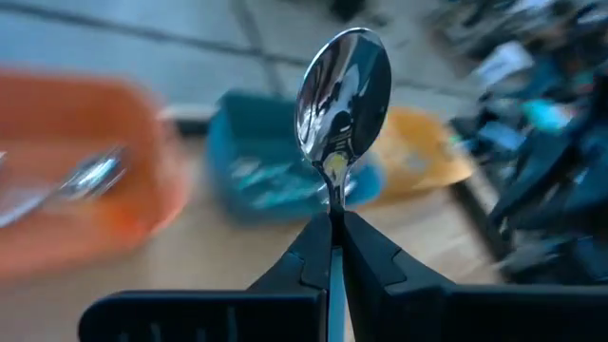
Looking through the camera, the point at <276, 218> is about 0.353 m away.
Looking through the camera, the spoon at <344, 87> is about 0.106 m away.
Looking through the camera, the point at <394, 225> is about 0.487 m away.
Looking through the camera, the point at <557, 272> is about 0.539 m away.
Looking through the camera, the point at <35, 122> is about 0.257 m away.
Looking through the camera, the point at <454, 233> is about 0.569 m away.
